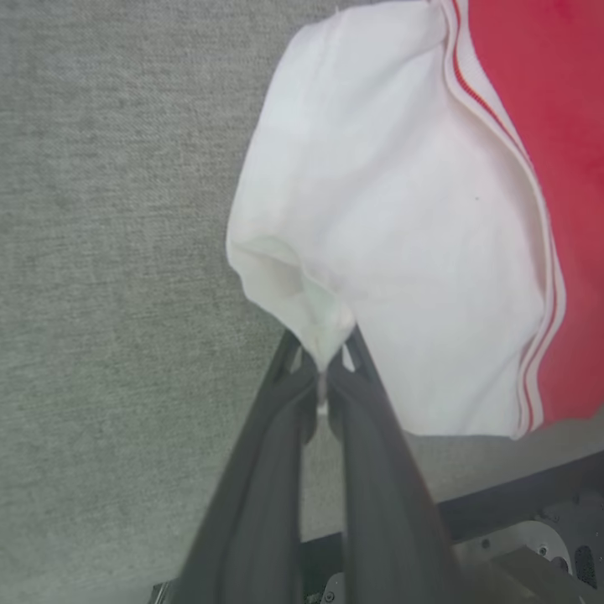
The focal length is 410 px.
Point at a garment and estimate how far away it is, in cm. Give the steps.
Location: (383, 240)
Endpoints: (230, 218), (538, 218)
Apparent span = 538 − 230 = 308 px
Physical span ≈ 10.9 cm
Distance from the camera = focal length × physical span ÷ apparent span = 410 × 10.9 ÷ 308 = 14.5 cm
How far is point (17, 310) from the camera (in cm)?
11.5
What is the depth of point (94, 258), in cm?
12.0
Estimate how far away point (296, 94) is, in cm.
12.8
